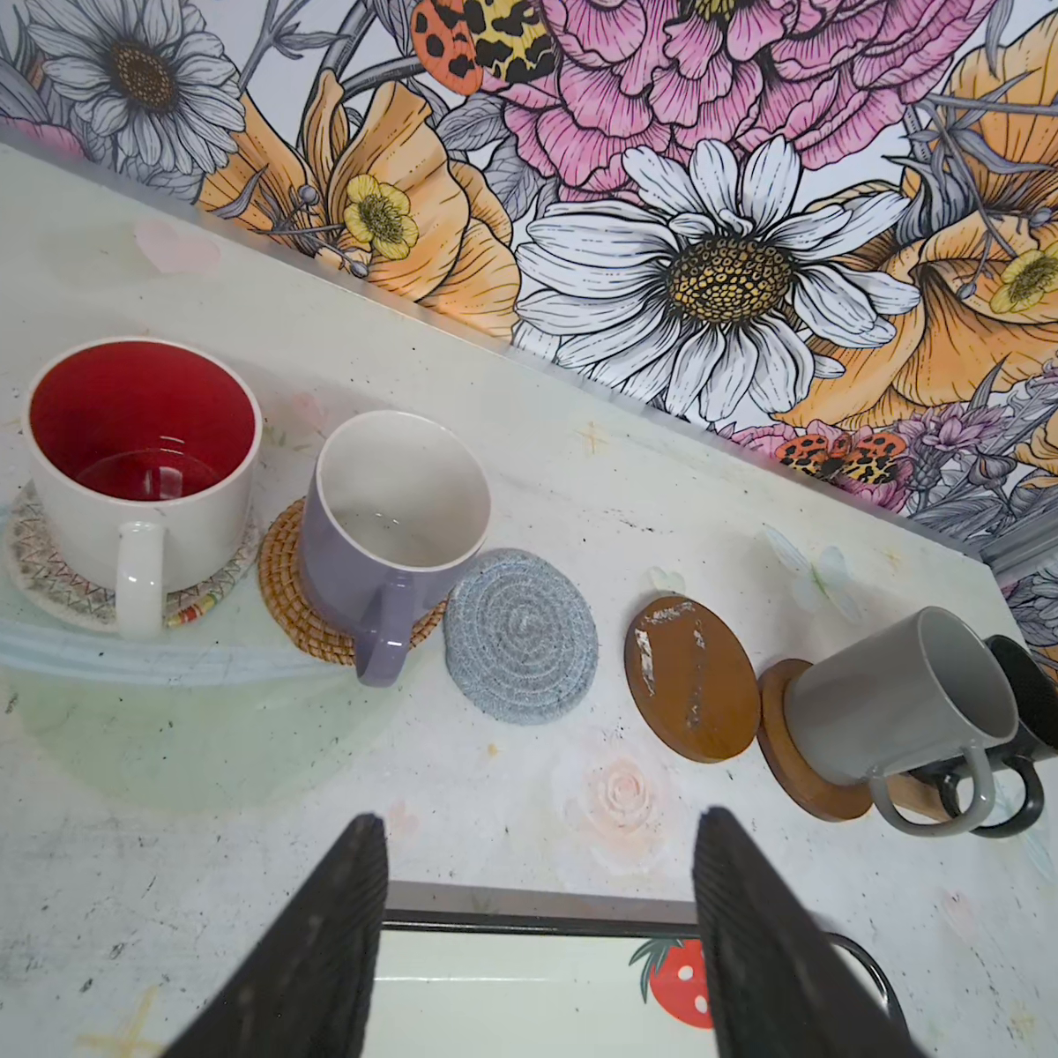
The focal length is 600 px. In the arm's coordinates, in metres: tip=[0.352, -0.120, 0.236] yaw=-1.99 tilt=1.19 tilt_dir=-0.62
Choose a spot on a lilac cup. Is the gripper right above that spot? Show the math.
Lilac cup: at (428, 487)
Spot straight below the gripper: (298, 962)
Offset right in the image: about 0.012 m
Offset up in the image: about 0.202 m
Image right, in the arm's axes = (cos(yaw), sin(yaw)) = (cos(-1.99), sin(-1.99)) = (-0.407, -0.913)
Image up, in the arm's axes = (-sin(yaw), cos(yaw)) = (0.913, -0.407)
Move = offset right * image right + offset up * image up = 0.012 * (-0.407, -0.913) + 0.202 * (0.913, -0.407) = (0.180, -0.093) m
New position = tip + move = (0.352, -0.120) + (0.180, -0.093) = (0.532, -0.213) m
Distance to move = sqrt(0.180^2 + (-0.093)^2) = 0.203 m
Lined up (within 0.02 m)? 0.203 >= 0.02, so no
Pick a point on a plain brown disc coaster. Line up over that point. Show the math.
Plain brown disc coaster: at (692, 685)
Spot straight below the gripper: (298, 962)
Offset right in the image: about 0.223 m
Offset up in the image: about 0.150 m
Image right, in the arm's axes = (cos(yaw), sin(yaw)) = (cos(-1.99), sin(-1.99)) = (-0.407, -0.913)
Image up, in the arm's axes = (-sin(yaw), cos(yaw)) = (0.913, -0.407)
Move = offset right * image right + offset up * image up = 0.223 * (-0.407, -0.913) + 0.150 * (0.913, -0.407) = (0.046, -0.265) m
New position = tip + move = (0.352, -0.120) + (0.046, -0.265) = (0.398, -0.385) m
Distance to move = sqrt(0.046^2 + (-0.265)^2) = 0.269 m
Already lined up (within 0.02 m)? 0.269 >= 0.02, so no
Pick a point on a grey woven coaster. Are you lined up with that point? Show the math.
Grey woven coaster: at (516, 626)
Spot straight below the gripper: (298, 962)
Offset right in the image: about 0.091 m
Offset up in the image: about 0.163 m
Image right, in the arm's axes = (cos(yaw), sin(yaw)) = (cos(-1.99), sin(-1.99)) = (-0.407, -0.913)
Image up, in the arm's axes = (-sin(yaw), cos(yaw)) = (0.913, -0.407)
Move = offset right * image right + offset up * image up = 0.091 * (-0.407, -0.913) + 0.163 * (0.913, -0.407) = (0.112, -0.149) m
New position = tip + move = (0.352, -0.120) + (0.112, -0.149) = (0.464, -0.269) m
Distance to move = sqrt(0.112^2 + (-0.149)^2) = 0.186 m
Lined up (within 0.02 m)? 0.186 >= 0.02, so no
